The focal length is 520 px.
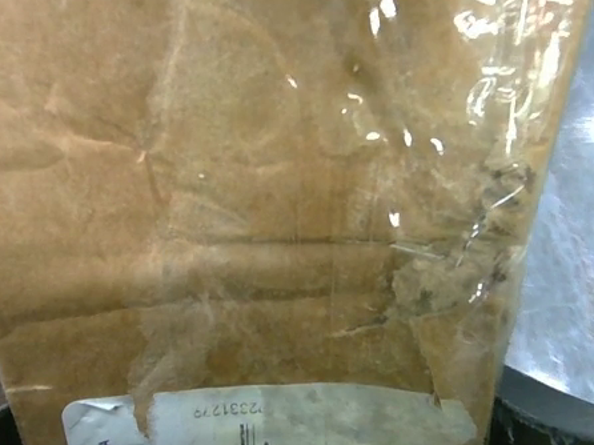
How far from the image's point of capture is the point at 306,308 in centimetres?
7.0

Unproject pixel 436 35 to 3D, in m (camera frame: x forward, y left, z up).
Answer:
(0.062, -0.016, 0.022)

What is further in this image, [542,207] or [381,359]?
[542,207]

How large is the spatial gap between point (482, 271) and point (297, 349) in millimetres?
27

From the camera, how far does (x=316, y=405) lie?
7.3 cm

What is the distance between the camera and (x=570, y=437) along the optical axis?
0.203 feet

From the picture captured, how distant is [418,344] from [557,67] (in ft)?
0.128

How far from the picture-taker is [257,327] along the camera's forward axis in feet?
0.228

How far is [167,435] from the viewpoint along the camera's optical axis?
73 mm

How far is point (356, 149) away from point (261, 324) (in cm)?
2.6

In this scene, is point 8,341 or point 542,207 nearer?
point 8,341

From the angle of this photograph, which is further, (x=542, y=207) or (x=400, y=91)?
(x=542, y=207)

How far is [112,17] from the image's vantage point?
0.192 feet

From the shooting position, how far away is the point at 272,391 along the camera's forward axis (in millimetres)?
72

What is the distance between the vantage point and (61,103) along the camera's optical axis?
0.060 metres

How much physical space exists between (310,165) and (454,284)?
0.083 ft

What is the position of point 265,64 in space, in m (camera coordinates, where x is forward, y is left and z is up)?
(0.062, 0.004, 0.018)

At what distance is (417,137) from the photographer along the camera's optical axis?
0.065m

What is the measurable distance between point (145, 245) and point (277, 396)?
28 millimetres

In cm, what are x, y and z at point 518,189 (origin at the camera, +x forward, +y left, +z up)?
(6.9, -2.8, 0.4)
